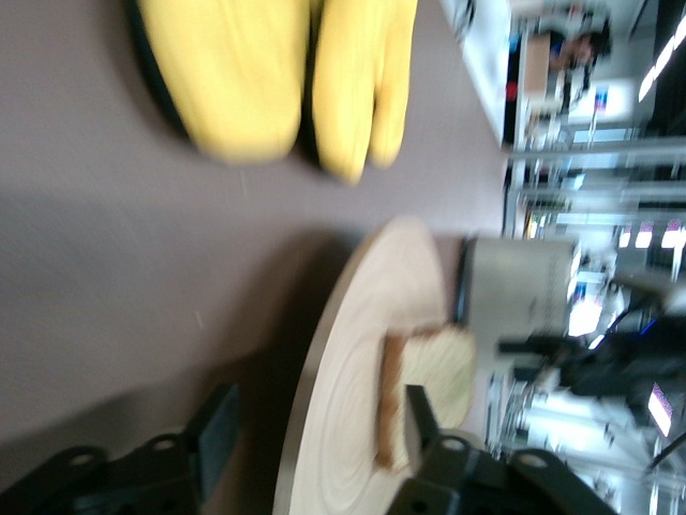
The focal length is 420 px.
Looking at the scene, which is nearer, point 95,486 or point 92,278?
point 95,486

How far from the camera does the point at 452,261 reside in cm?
66.8

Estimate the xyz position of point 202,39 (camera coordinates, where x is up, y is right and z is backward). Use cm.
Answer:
(8.0, -5.2, -14.9)

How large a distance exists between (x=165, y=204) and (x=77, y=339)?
0.057 meters

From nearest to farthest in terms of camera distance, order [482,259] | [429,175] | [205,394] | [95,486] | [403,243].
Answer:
[95,486] → [205,394] → [403,243] → [429,175] → [482,259]

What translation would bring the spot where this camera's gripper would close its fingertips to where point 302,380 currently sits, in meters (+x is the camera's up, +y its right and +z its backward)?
(0.008, -0.010, -0.025)

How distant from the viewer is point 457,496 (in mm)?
88

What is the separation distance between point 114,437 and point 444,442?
0.377 feet

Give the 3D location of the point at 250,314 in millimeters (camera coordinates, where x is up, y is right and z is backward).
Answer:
(-27, -49, -211)

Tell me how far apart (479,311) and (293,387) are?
0.556 metres

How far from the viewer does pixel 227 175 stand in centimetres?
18.9

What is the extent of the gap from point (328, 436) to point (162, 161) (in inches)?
7.66

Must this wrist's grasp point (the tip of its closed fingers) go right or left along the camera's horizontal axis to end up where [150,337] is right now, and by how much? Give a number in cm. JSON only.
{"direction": "left", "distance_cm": 6.5}

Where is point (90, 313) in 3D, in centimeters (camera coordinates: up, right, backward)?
(-1.7, -8.5, -13.6)

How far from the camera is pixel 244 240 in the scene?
0.667 feet

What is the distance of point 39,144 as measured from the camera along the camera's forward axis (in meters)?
0.119

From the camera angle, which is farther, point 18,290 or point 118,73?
point 118,73

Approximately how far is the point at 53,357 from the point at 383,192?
28.5 centimetres

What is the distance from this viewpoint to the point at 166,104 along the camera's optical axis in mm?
156

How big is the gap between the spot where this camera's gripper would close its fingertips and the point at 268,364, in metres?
0.071

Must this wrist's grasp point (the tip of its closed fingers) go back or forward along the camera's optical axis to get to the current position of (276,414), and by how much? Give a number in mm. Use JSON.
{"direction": "forward", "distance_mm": 73}

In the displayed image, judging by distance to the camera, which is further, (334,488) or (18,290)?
(334,488)

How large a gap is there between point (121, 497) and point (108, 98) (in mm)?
120

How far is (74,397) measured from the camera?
13.3 centimetres

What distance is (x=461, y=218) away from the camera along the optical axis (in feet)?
2.324

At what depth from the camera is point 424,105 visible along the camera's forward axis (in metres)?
0.468

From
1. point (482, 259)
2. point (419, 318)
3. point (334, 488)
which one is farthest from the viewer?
point (482, 259)
